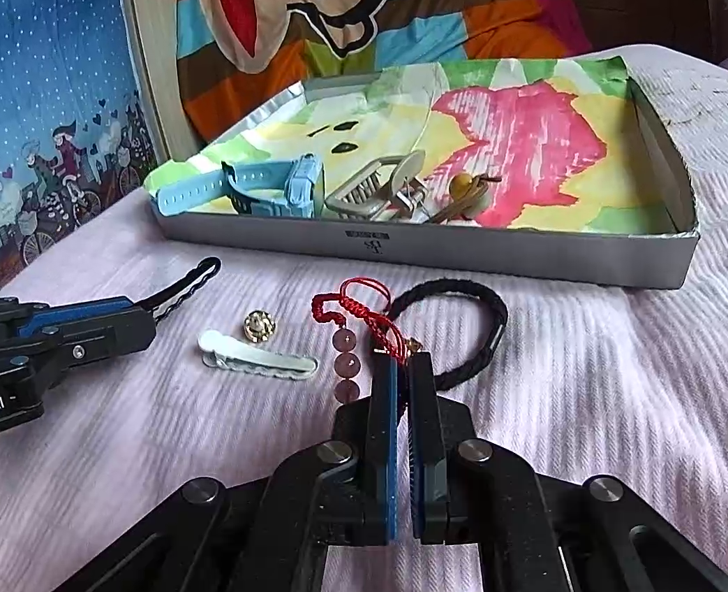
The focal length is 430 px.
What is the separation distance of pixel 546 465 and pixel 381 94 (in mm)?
379

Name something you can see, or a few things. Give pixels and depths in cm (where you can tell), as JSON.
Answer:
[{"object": "gold stud", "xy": [258, 326], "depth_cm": 19.5}, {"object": "black braided band", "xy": [473, 337]}, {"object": "grey tray", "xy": [529, 254], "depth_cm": 18.4}, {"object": "black clip", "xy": [187, 286], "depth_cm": 22.5}, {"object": "white hair clip", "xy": [257, 365], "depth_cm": 17.7}, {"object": "red cord bracelet", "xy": [351, 302]}]

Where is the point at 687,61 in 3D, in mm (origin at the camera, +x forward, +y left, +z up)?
(319, -357, 252)

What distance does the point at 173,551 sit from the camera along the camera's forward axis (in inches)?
2.21

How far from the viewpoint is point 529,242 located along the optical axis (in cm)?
18.0

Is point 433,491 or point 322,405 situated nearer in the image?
point 433,491

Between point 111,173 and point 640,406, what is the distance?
1167 millimetres

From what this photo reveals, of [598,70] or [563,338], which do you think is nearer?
[563,338]

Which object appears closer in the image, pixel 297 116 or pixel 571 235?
pixel 571 235

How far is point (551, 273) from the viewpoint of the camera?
0.611 ft

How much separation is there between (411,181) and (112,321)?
16.5 centimetres

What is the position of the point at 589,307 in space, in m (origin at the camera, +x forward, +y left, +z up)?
(0.160, -0.093, -0.006)

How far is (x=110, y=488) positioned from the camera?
13.4 cm

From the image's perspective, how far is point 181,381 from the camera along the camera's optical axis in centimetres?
17.8

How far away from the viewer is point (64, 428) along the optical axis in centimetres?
15.6

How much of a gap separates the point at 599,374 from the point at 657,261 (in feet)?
0.233

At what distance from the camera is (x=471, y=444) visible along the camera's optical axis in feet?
0.268

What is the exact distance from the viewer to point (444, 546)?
10.7cm
